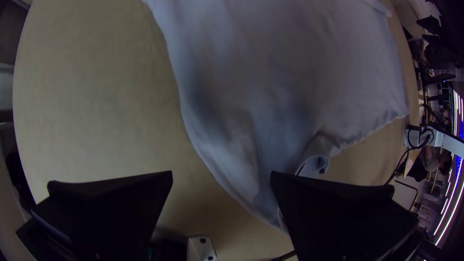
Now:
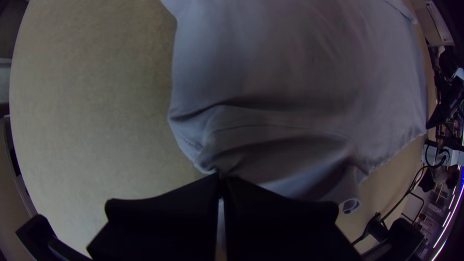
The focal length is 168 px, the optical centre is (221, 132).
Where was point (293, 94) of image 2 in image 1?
[260, 82]
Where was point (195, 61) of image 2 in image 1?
[183, 60]
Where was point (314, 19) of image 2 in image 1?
[278, 22]
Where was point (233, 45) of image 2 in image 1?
[211, 48]
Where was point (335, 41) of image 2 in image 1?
[297, 38]
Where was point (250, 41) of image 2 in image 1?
[224, 44]
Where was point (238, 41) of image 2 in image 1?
[215, 44]
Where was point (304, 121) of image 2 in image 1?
[271, 103]
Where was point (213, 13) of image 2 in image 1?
[196, 24]
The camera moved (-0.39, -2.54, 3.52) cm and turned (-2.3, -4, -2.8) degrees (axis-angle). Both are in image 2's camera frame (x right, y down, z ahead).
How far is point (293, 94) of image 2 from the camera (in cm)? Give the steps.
In image 1: (260, 82)
Lens distortion: too large to triangulate
Depth ~ 12.5 cm
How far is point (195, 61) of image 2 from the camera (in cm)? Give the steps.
In image 1: (183, 60)
Lens distortion: too large to triangulate
Depth ~ 11.4 cm
